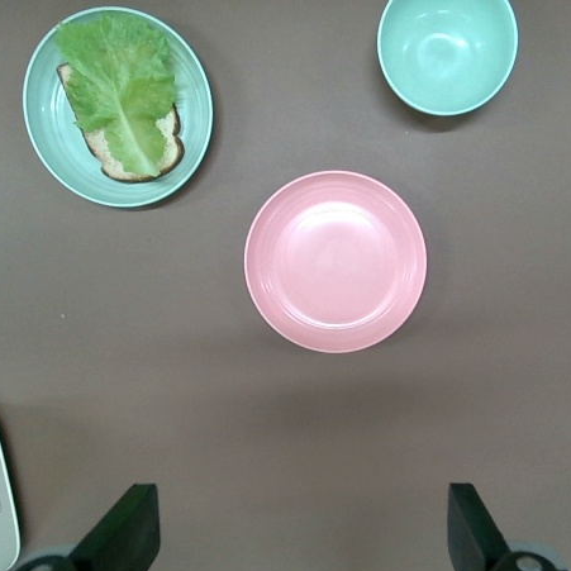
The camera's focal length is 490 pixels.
Question: Which way should I jog the tool to line it up with the pink plate at (336, 258), left or right?
Answer: right

Question: What's the approach distance from the fingertips to the pink plate at (336, 258)? (in inches) Digits only.
Answer: 15.5

Question: up/down in my cam frame to face the pink plate at (336, 258)
Answer: up

